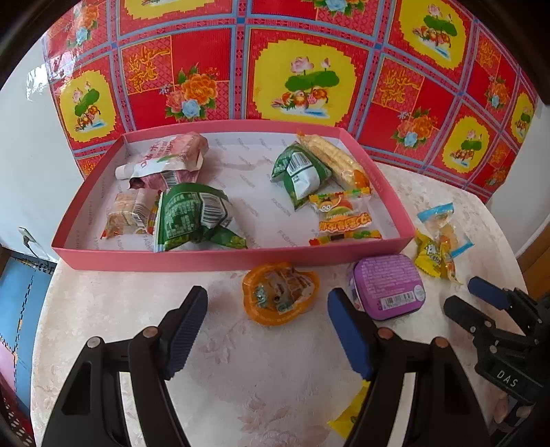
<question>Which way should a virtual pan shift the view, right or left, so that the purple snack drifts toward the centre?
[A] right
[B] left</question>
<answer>A</answer>
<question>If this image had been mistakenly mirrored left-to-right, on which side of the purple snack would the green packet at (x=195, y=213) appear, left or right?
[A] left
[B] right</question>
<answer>B</answer>
